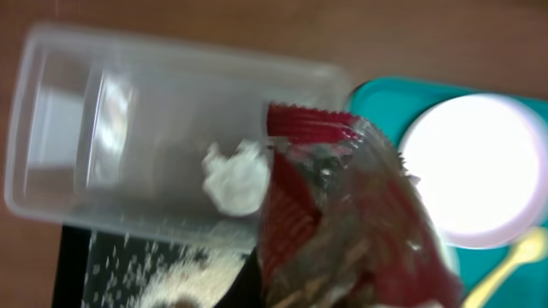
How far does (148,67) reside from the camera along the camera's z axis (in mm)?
353

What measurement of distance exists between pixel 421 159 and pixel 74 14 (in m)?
0.500

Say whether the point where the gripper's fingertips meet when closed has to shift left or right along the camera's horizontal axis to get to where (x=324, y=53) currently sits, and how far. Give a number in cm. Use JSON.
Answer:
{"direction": "right", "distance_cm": 6.7}

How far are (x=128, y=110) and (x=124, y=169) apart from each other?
7.9cm

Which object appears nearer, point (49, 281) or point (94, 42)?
point (94, 42)

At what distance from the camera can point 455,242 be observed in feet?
1.114

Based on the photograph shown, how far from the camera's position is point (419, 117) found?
0.352 meters

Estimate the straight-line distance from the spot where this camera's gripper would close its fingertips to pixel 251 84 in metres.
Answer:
0.285

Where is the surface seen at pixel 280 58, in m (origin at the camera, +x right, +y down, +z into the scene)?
(0.007, -0.126, 0.365)

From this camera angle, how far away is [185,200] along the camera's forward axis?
365 mm

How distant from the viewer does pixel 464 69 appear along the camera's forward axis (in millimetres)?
357

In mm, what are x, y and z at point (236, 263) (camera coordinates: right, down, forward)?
(-50, 144, 364)

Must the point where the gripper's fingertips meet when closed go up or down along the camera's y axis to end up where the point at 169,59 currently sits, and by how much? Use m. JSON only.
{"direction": "up", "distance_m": 0.145}

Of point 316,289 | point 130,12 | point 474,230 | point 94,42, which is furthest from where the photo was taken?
point 130,12

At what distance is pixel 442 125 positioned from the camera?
350 mm

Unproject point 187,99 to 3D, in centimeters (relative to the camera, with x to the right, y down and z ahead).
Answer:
(-11.5, -7.2, 36.4)

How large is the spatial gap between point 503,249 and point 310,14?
1.288 ft

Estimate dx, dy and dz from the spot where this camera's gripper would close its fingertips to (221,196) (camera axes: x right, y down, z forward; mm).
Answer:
(-63, 16, 237)

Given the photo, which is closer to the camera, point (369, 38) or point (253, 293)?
point (253, 293)

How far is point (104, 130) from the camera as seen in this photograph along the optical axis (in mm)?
366

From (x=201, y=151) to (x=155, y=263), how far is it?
16.2cm

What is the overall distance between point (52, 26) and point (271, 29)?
0.984 feet

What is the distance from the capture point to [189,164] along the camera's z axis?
36.4 centimetres

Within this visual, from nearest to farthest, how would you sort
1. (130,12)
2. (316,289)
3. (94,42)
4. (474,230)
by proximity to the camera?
(316,289), (94,42), (474,230), (130,12)

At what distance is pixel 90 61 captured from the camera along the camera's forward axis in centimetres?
34.0

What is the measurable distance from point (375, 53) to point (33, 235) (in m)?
0.521

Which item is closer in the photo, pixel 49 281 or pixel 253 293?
pixel 253 293
